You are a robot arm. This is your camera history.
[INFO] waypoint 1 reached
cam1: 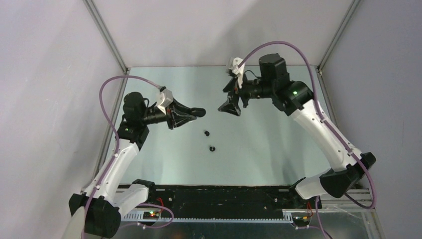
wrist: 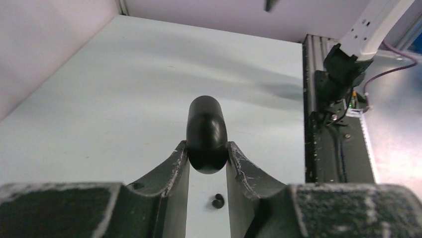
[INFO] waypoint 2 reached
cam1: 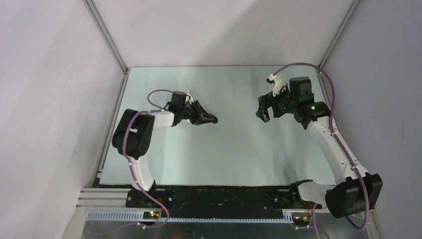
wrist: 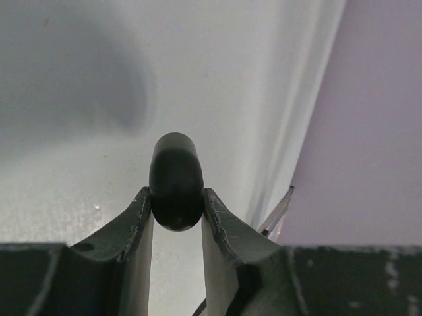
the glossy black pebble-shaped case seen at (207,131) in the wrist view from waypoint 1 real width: 0.024 m
